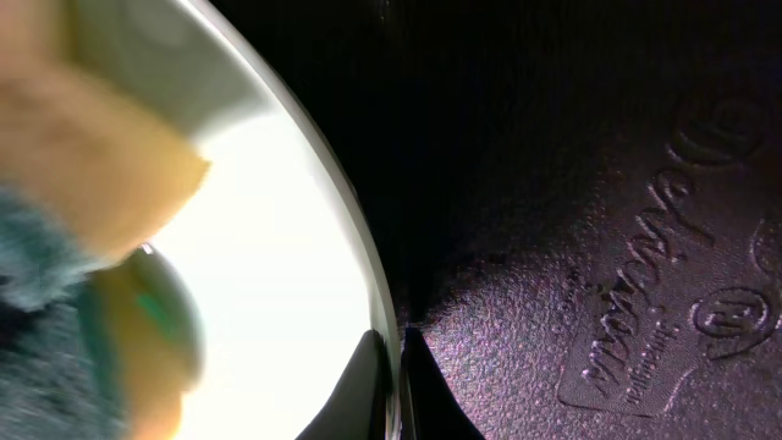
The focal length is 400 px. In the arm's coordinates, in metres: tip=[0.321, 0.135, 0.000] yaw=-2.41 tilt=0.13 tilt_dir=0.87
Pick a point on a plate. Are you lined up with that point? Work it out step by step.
Plate: pixel (282, 269)
Going straight down, the gripper lands at: (390, 342)
Error right in the picture ~ -0.027 m
Error up in the picture ~ 0.019 m
Picture right, in the arm's axes = (cos(yaw), sin(yaw)) = (cos(-2.41), sin(-2.41)) = (-0.744, -0.668)
Picture up, in the arm's axes = (-sin(yaw), cos(yaw)) = (0.668, -0.744)
Move = error right * picture right + error up * picture up = -0.027 * (-0.744, -0.668) + 0.019 * (0.668, -0.744) = (0.033, 0.004) m
New position = tip + move = (0.321, 0.135) + (0.033, 0.004) = (0.354, 0.139) m
Distance to move = sqrt(0.033**2 + 0.004**2) = 0.033 m
Lined up (within 0.02 m)? 0.033 >= 0.02, so no
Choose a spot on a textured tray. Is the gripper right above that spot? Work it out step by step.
Textured tray: pixel (587, 183)
Going straight down, the gripper lands at: (390, 342)
Error right in the picture ~ 0.038 m
Error up in the picture ~ 0.045 m
Picture right, in the arm's axes = (cos(yaw), sin(yaw)) = (cos(-2.41), sin(-2.41)) = (-0.744, -0.668)
Picture up, in the arm's axes = (-sin(yaw), cos(yaw)) = (0.668, -0.744)
Move = error right * picture right + error up * picture up = 0.038 * (-0.744, -0.668) + 0.045 * (0.668, -0.744) = (0.002, -0.059) m
New position = tip + move = (0.321, 0.135) + (0.002, -0.059) = (0.323, 0.076) m
Distance to move = sqrt(0.002**2 + (-0.059)**2) = 0.059 m
Lined up (within 0.02 m)? 0.059 >= 0.02, so no
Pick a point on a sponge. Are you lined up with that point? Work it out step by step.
Sponge: pixel (73, 183)
Going straight down, the gripper lands at: (390, 342)
Error right in the picture ~ -0.075 m
Error up in the picture ~ 0.039 m
Picture right, in the arm's axes = (cos(yaw), sin(yaw)) = (cos(-2.41), sin(-2.41)) = (-0.744, -0.668)
Picture up, in the arm's axes = (-sin(yaw), cos(yaw)) = (0.668, -0.744)
Move = error right * picture right + error up * picture up = -0.075 * (-0.744, -0.668) + 0.039 * (0.668, -0.744) = (0.082, 0.021) m
New position = tip + move = (0.321, 0.135) + (0.082, 0.021) = (0.403, 0.156) m
Distance to move = sqrt(0.082**2 + 0.021**2) = 0.085 m
Lined up (within 0.02 m)? 0.085 >= 0.02, so no
